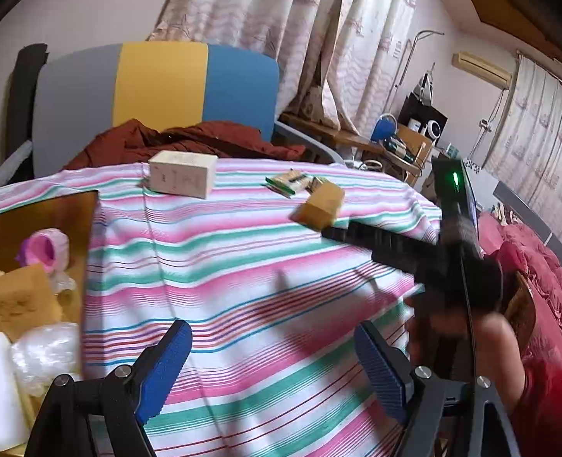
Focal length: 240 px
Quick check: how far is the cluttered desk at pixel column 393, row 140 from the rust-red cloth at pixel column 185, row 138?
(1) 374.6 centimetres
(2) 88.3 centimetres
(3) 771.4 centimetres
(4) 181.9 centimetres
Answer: (4) 181.9 centimetres
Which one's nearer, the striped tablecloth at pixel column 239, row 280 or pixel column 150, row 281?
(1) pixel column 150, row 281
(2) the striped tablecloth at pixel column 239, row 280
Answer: (1) pixel column 150, row 281
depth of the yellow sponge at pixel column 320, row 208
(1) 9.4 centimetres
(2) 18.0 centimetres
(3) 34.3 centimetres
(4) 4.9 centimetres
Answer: (3) 34.3 centimetres
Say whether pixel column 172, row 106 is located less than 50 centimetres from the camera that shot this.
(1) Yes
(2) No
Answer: (2) No
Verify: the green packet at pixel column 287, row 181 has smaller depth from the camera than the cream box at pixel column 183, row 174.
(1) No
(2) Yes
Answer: (1) No
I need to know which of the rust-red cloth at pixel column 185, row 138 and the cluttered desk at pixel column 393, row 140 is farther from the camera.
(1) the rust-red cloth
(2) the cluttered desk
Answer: (2) the cluttered desk
